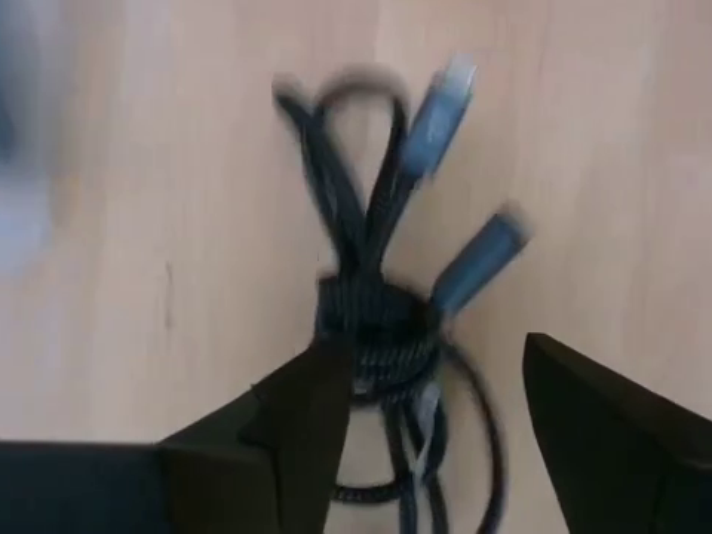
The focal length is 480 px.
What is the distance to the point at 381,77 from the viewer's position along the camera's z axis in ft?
0.578

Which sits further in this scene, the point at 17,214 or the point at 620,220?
the point at 17,214

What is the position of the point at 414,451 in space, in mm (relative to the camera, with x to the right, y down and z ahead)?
(20, 63, 163)

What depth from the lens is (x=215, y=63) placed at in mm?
184

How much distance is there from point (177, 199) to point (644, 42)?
7.09 inches

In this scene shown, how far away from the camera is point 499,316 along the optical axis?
168 millimetres

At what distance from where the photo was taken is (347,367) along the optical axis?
0.094 m

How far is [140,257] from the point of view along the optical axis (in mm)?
186

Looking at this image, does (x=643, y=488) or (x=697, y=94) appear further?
(x=697, y=94)

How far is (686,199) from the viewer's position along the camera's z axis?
0.161 m

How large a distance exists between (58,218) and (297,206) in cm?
9.2

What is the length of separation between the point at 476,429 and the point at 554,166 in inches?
3.86

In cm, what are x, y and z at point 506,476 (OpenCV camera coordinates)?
(5.4, 7.5, 16.6)

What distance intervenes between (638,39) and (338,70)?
109mm

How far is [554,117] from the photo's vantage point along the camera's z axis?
0.551 feet

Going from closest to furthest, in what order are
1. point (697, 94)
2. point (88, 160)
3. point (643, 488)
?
1. point (643, 488)
2. point (697, 94)
3. point (88, 160)

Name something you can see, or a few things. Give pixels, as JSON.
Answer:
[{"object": "black USB-C cable", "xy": [373, 319]}]

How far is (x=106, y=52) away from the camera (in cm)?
19.0
